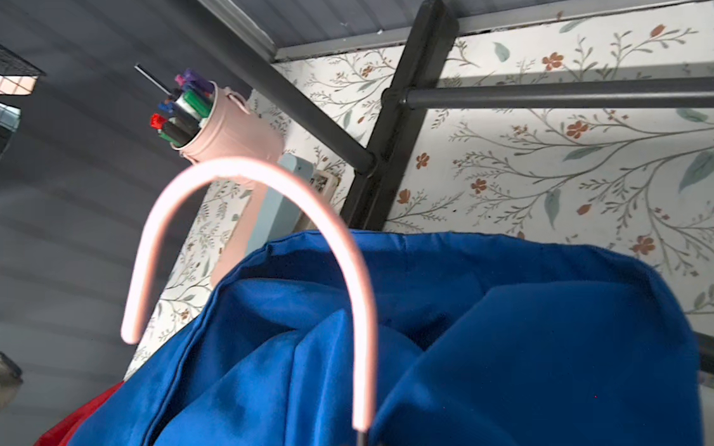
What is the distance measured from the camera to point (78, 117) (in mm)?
608

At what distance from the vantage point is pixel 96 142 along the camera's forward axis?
2.052 feet

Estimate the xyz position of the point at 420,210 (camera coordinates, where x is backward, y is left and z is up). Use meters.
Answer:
(-0.420, -0.063, 0.011)

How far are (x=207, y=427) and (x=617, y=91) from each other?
1.062 feet

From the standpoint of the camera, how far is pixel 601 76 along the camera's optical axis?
1.159 ft

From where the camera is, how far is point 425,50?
45.8 centimetres

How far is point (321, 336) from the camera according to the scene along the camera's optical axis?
15.0 cm

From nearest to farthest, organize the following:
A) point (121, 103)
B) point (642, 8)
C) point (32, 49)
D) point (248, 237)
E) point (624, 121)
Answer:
point (624, 121)
point (642, 8)
point (248, 237)
point (32, 49)
point (121, 103)

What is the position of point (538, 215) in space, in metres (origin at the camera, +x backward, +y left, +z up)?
(-0.343, -0.148, 0.006)

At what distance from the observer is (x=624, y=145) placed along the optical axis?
0.321 metres

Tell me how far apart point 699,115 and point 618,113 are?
5.2 cm

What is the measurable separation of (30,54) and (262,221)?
37.9 centimetres

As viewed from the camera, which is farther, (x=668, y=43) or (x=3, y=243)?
(x=3, y=243)

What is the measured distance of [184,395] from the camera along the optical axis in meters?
0.179

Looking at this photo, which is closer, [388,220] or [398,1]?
[388,220]

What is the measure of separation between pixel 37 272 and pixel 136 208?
0.485 feet

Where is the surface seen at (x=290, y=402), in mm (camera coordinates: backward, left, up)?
(-142, 22, -56)

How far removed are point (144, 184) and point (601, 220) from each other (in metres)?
0.633

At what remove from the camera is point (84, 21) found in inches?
23.50

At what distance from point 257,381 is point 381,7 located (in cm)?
52.1

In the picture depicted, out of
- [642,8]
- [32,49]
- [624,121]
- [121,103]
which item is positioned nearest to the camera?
[624,121]

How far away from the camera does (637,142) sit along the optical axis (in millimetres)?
316

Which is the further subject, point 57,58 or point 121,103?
point 121,103
